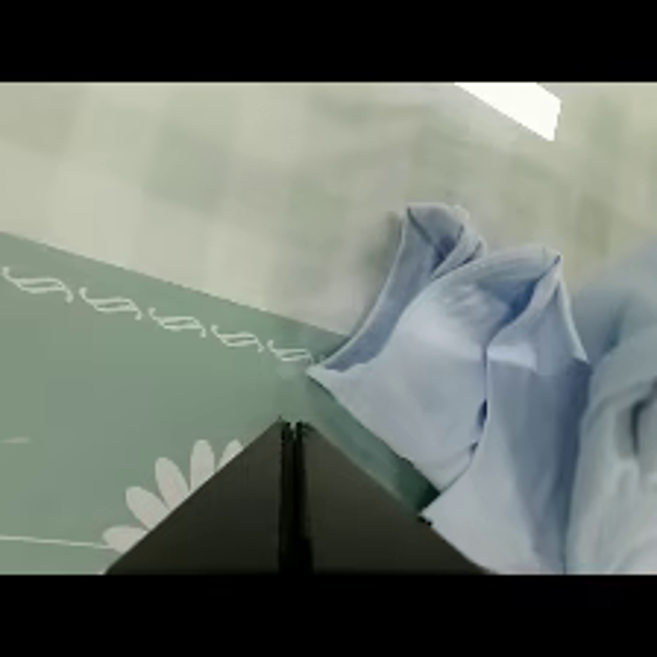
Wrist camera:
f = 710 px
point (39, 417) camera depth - 12.7 inches.
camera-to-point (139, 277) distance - 13.7 inches.
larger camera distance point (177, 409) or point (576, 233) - Point (576, 233).
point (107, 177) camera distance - 13.4 inches.
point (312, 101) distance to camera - 15.8 inches.
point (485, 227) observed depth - 18.6 inches.
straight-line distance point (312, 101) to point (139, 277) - 5.8 inches.
